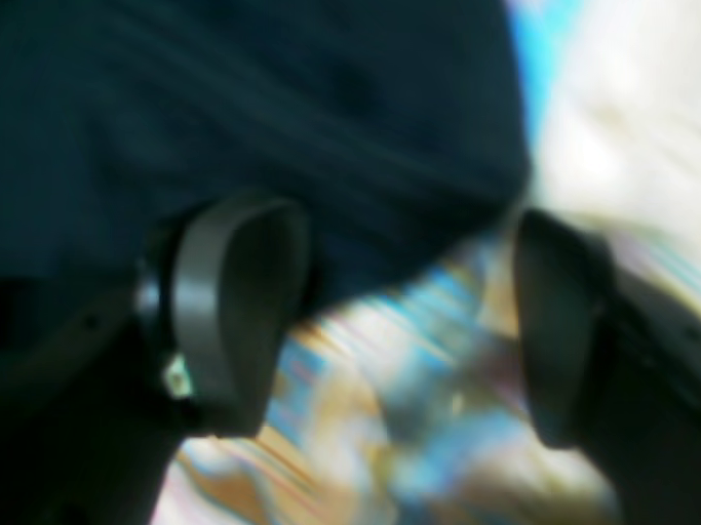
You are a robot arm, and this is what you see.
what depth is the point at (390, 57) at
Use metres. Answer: 0.106
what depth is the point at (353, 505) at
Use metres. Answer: 0.137
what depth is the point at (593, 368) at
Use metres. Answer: 0.079
